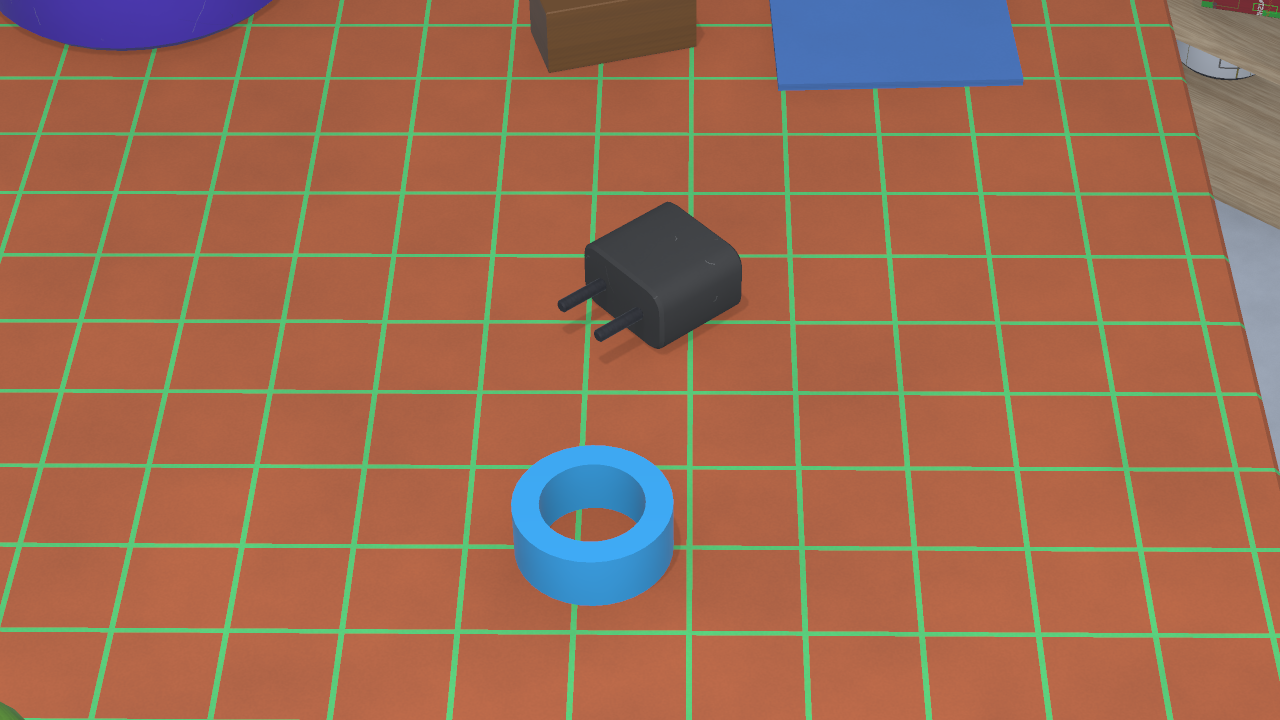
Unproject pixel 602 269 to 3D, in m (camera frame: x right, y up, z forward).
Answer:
(-0.012, 0.030, 0.822)

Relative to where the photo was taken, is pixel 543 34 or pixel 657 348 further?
pixel 543 34

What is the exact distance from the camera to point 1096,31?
0.949 metres

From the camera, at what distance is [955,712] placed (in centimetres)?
70.8

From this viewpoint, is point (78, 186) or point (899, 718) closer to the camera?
point (899, 718)

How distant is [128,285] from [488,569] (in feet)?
0.604

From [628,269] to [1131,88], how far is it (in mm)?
228

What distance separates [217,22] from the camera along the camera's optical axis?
3.111 ft

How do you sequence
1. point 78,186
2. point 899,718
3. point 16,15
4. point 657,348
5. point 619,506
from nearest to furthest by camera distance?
point 899,718 → point 619,506 → point 657,348 → point 78,186 → point 16,15

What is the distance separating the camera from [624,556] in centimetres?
72.8

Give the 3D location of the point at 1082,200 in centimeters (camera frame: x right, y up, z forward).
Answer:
(15.5, 5.6, 87.5)

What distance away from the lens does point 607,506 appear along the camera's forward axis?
2.518 ft

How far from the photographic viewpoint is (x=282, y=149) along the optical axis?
2.960 ft

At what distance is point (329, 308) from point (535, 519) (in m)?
0.139

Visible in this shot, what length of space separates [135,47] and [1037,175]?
34.1 centimetres

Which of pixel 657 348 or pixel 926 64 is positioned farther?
pixel 926 64

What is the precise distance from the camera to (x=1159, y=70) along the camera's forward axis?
0.931 meters

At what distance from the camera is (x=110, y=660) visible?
726 mm

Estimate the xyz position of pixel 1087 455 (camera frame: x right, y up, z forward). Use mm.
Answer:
(141, -30, 783)

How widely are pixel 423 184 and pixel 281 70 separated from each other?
90 millimetres

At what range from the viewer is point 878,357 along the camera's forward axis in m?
0.817

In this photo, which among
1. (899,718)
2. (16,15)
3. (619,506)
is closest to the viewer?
(899,718)

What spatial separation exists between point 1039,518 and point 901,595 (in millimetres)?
54
